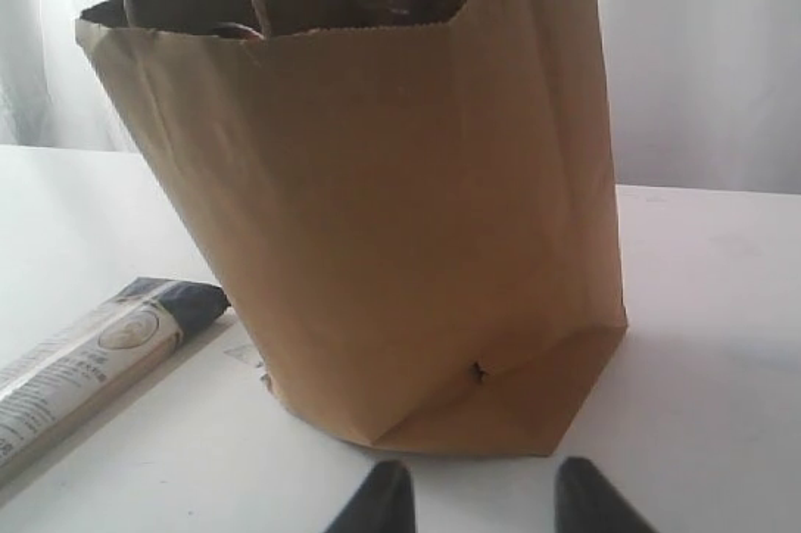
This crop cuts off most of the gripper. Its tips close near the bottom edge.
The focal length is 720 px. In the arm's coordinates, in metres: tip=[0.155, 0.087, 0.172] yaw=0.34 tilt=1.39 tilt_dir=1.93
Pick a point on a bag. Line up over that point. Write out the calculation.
Bag: at (399, 221)
Going straight down, the gripper lands: below the image
Gap right in the image: about -0.030 m
Gap up in the image: about 0.192 m
Image right, in the arm's axes = (cos(yaw), sin(yaw)) = (cos(0.34), sin(0.34)) = (0.943, 0.333)
Image up, in the arm's axes = (-sin(yaw), cos(yaw)) = (-0.333, 0.943)
Move = gap right * image right + gap up * image up = -0.030 * (0.943, 0.333) + 0.192 * (-0.333, 0.943) = (-0.092, 0.171) m
Target = tip + move = (0.155, 0.087) + (-0.092, 0.171) = (0.063, 0.258) m
Length of the move = sqrt((-0.092)^2 + 0.171^2) = 0.194 m
Lined up to begin with (within 0.02 m)? 0.194 >= 0.02, so no
